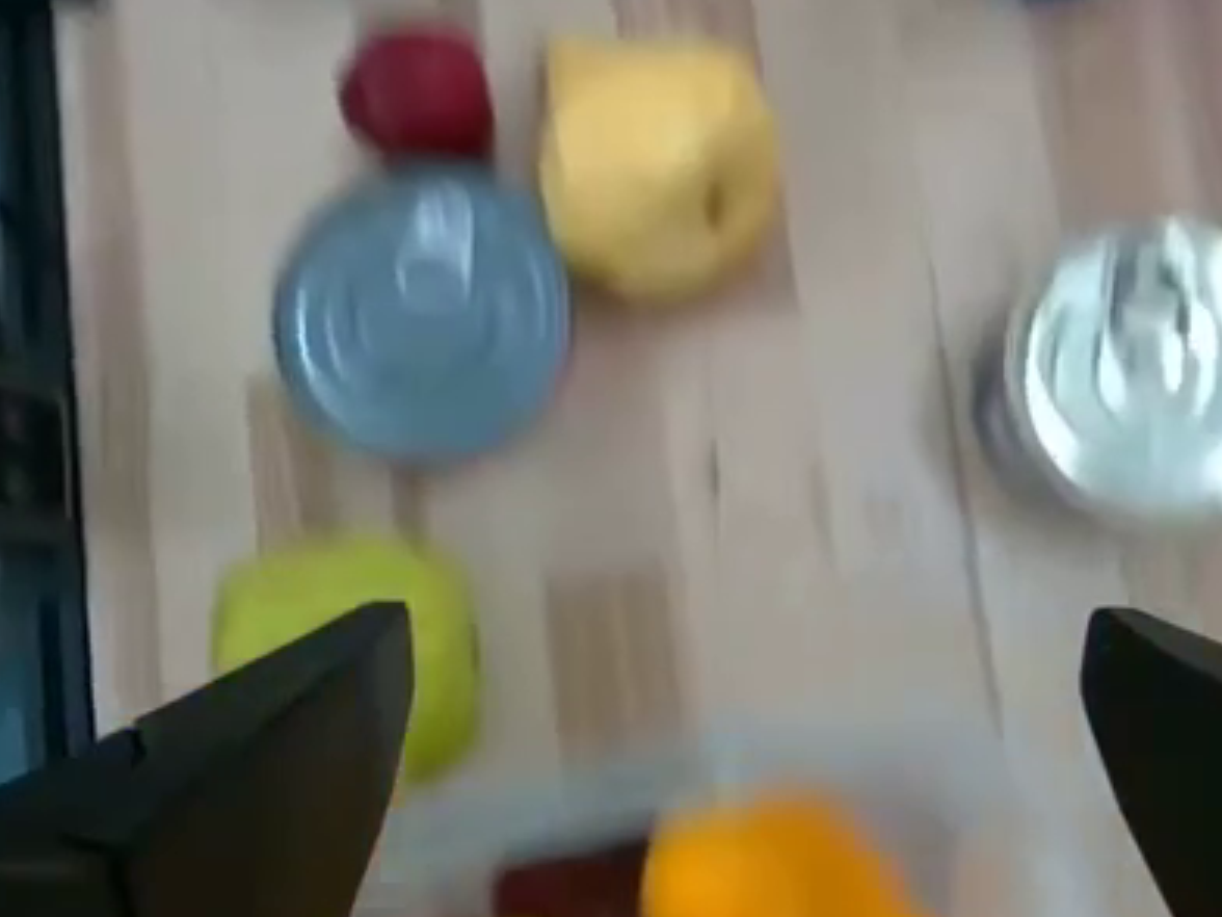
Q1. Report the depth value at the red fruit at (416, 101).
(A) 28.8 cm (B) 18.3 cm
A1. A

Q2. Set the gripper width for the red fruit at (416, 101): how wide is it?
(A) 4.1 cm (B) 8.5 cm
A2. A

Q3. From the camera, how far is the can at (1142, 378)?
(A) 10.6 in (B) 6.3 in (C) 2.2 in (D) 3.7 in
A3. A

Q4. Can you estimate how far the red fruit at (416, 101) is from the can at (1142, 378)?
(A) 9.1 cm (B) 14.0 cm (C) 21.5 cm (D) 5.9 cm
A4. C

